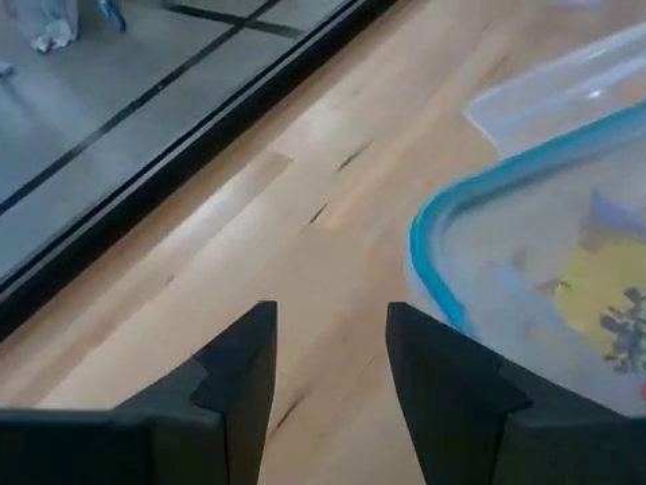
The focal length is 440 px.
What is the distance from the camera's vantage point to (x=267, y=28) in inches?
78.77

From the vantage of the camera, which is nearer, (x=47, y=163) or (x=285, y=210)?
(x=285, y=210)

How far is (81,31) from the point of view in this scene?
2536 millimetres

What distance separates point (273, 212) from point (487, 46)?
20.3 cm

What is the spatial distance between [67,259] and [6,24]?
3.48 m

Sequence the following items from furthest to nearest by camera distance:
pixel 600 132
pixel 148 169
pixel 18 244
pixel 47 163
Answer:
pixel 47 163
pixel 18 244
pixel 148 169
pixel 600 132

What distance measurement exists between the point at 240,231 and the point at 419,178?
109 millimetres

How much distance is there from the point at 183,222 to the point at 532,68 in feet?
0.83

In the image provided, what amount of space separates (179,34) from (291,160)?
232.0 cm

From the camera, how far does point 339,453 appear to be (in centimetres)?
17.6

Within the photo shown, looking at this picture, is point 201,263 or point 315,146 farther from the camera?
point 315,146

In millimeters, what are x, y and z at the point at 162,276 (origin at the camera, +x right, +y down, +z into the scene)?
(-94, 20, 247)

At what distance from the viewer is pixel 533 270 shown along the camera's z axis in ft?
0.68

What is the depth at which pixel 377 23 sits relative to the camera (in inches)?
14.73

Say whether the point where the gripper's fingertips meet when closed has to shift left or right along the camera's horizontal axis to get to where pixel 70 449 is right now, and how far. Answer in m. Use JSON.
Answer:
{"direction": "left", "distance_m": 0.023}

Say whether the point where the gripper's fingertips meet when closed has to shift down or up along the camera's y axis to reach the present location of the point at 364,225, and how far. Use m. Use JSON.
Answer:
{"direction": "up", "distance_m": 0.029}

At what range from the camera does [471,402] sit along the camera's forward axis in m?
0.07

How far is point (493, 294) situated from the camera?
0.663 ft

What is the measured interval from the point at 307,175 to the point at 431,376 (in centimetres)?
20.8

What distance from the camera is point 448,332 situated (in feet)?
0.29

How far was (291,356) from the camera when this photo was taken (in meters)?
0.20

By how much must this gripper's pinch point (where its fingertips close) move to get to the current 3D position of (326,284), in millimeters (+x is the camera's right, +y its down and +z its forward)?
(-1, 2, 115)

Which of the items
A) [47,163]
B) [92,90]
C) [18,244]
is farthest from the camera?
[92,90]

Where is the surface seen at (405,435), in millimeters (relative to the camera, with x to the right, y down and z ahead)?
(33, 77, 176)

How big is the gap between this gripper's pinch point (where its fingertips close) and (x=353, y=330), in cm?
10.1

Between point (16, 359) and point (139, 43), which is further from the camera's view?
point (139, 43)

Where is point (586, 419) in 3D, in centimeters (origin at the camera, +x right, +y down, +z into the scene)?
(3.3, 2.2, 5.7)
